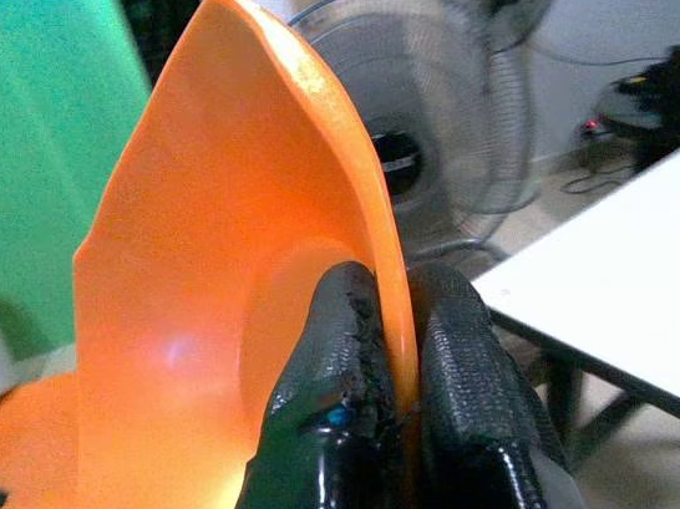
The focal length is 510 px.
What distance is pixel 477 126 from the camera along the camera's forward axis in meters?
0.71

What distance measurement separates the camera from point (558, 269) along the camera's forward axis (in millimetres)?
437

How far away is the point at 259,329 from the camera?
16.7cm

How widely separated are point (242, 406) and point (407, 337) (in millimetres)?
123

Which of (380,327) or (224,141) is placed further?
(224,141)

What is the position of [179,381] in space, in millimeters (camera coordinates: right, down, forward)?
(-59, 47, 187)

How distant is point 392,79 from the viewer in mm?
671

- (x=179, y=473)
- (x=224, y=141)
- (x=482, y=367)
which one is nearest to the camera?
(x=482, y=367)

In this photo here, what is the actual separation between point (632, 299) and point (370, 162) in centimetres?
38.5

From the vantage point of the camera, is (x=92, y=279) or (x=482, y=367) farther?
(x=92, y=279)

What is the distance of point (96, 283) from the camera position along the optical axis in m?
0.19

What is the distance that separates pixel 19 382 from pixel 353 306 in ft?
1.40

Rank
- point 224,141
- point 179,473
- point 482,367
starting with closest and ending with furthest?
1. point 482,367
2. point 224,141
3. point 179,473

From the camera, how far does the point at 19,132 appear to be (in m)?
0.39

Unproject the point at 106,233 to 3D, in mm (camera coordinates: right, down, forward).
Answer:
(-85, -8, 185)

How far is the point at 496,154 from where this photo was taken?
0.73 meters

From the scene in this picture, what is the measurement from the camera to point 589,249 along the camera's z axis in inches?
17.83

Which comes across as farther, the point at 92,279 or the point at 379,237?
the point at 92,279

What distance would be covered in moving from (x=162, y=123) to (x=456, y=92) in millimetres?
611

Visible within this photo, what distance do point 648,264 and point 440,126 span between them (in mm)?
358

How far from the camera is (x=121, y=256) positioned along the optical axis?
7.38 inches

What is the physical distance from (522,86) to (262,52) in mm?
683

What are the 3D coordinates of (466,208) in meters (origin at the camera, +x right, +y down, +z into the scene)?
(0.191, -0.070, 0.756)
